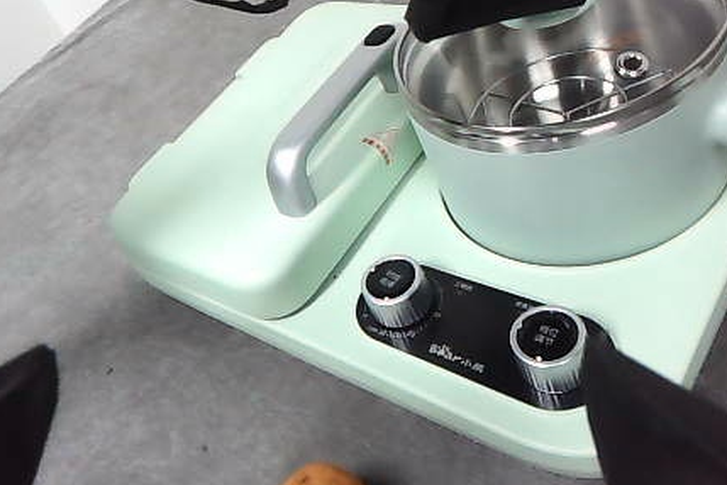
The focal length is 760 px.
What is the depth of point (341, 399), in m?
0.439
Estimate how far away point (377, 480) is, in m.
0.396
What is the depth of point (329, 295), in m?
0.422
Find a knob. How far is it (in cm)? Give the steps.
Position in the image: (397, 289)
Endpoints: (382, 260), (413, 322)
Size in pixels = √((413 - 382)² + (322 - 260)²) = 69 px
Physical size ≈ 3.6 cm
Depth = focal length × physical size / size in pixels = 760 × 3.6 / 69 = 39.7 cm
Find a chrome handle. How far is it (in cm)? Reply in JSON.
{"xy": [370, 60], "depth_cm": 44.5}
